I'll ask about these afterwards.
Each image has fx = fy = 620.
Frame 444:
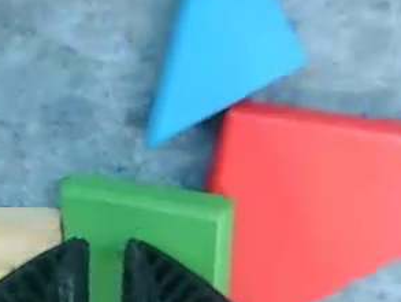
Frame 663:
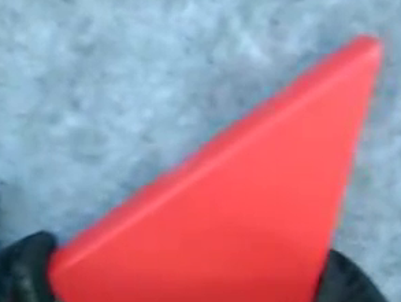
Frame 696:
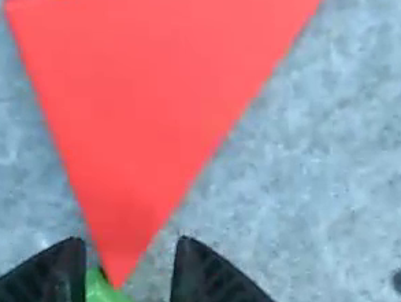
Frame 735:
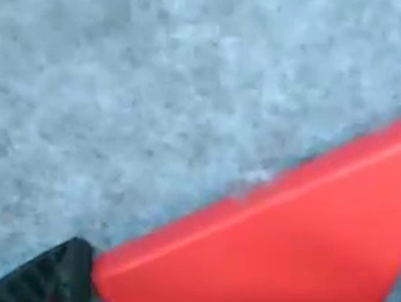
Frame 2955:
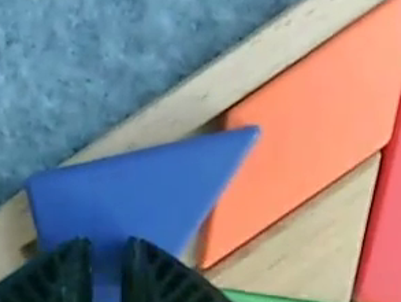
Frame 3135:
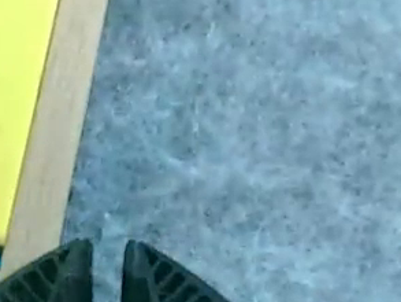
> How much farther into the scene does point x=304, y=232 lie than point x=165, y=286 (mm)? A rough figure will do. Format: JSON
{"estimate_mm": 30}
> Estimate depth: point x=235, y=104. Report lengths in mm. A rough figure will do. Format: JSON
{"estimate_mm": 139}
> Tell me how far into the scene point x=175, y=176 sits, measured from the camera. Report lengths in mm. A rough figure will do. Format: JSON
{"estimate_mm": 135}
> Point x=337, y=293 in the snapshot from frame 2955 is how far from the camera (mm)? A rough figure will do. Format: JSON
{"estimate_mm": 138}
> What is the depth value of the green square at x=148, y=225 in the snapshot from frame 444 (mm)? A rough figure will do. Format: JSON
{"estimate_mm": 123}
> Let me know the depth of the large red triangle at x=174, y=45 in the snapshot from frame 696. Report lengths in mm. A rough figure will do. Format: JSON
{"estimate_mm": 110}
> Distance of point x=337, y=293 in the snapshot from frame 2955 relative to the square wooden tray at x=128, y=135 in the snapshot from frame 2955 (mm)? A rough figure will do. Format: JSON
{"estimate_mm": 56}
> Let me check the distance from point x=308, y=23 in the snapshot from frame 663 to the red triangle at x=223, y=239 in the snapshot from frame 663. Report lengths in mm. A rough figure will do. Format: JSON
{"estimate_mm": 37}
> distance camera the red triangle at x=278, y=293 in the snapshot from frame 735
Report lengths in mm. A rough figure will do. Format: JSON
{"estimate_mm": 107}
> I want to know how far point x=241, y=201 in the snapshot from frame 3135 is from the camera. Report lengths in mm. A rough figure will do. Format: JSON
{"estimate_mm": 137}
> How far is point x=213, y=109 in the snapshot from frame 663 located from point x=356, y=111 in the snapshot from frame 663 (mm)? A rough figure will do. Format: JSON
{"estimate_mm": 23}
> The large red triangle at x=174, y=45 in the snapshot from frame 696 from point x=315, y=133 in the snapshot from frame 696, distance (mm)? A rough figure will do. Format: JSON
{"estimate_mm": 39}
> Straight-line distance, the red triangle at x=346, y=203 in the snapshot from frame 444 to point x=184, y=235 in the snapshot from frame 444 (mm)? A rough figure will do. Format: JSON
{"estimate_mm": 32}
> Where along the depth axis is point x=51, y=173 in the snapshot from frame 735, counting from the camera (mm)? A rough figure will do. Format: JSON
{"estimate_mm": 109}
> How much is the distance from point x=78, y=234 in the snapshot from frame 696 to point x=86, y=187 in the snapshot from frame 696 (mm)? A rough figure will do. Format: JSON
{"estimate_mm": 18}
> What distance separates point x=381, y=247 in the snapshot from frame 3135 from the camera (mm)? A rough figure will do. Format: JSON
{"estimate_mm": 141}
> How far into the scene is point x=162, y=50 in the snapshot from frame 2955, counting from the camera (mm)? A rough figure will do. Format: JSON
{"estimate_mm": 133}
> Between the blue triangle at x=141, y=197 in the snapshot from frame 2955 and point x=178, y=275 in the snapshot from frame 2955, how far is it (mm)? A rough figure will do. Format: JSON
{"estimate_mm": 18}
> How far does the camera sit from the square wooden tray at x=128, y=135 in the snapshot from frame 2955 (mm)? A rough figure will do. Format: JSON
{"estimate_mm": 127}
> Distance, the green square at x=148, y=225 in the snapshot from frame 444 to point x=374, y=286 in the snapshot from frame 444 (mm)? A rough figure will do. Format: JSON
{"estimate_mm": 55}
